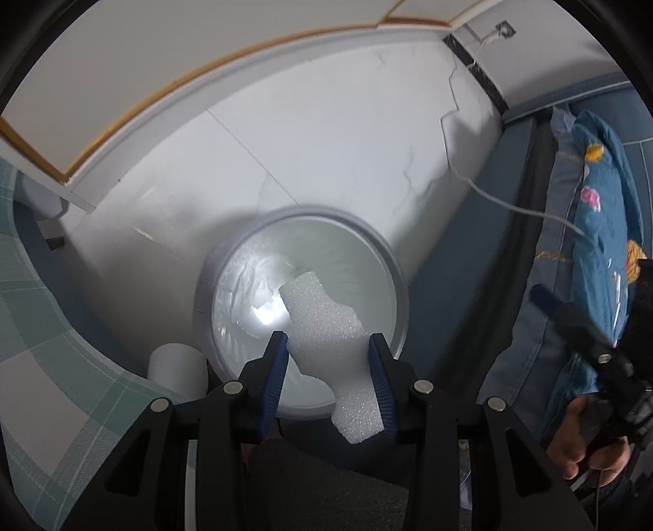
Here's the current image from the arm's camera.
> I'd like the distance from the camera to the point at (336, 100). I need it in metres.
Roughly 0.494 metres from the viewpoint.
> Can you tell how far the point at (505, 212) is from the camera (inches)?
I'd estimate 16.6 inches.
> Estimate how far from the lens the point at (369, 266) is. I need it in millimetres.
The point at (369, 266) sits about 272 millimetres away.
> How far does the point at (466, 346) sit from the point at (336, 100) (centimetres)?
Close to 58.0 centimetres.
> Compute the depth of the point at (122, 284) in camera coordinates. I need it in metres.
The depth is 0.335 metres.
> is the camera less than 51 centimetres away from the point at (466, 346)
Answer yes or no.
yes
